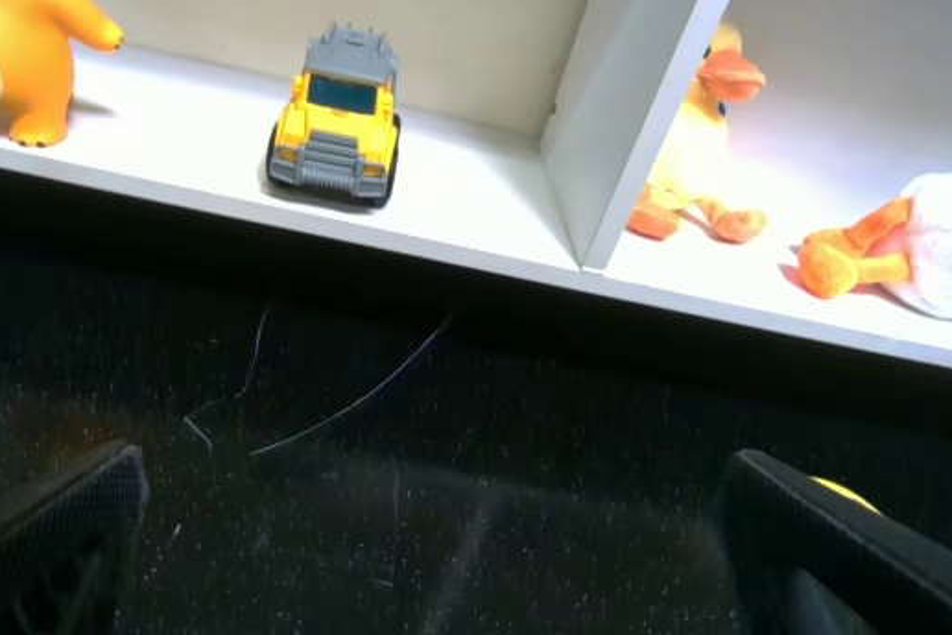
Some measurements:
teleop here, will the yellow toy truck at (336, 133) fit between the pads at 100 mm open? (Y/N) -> Y.
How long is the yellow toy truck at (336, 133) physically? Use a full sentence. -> Measured along its longest side, the yellow toy truck at (336, 133) is about 8.0 cm.
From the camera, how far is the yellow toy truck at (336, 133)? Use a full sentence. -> Seen from the camera, the yellow toy truck at (336, 133) lies at a depth of 27.5 cm.
